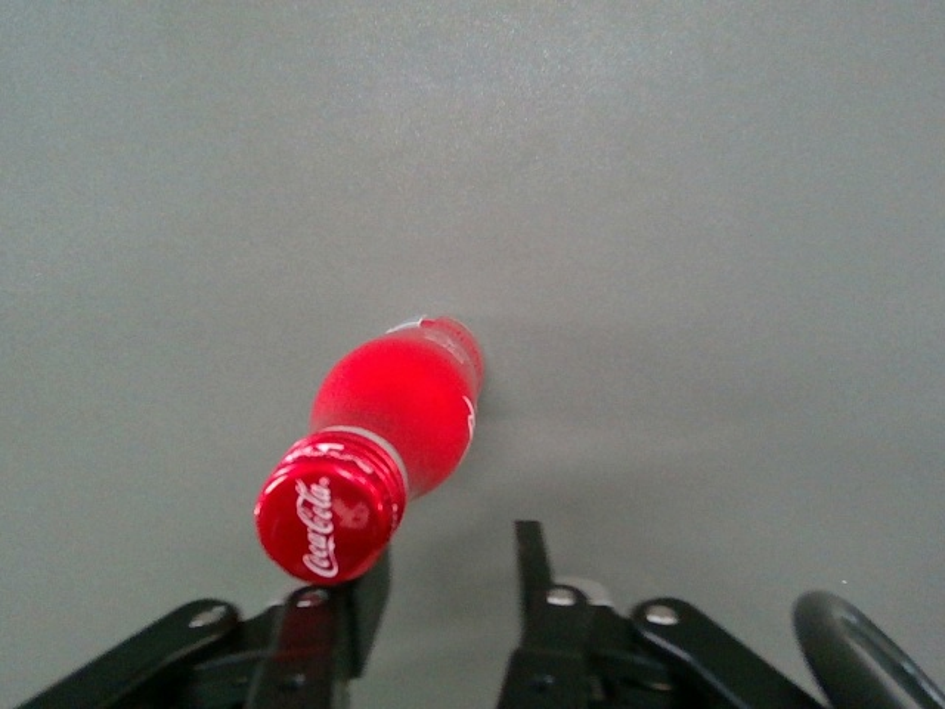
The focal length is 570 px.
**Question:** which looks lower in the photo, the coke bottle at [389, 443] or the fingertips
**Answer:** The fingertips.

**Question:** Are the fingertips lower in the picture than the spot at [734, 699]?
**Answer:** No.

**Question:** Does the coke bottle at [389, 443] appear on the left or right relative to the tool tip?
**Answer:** Left.

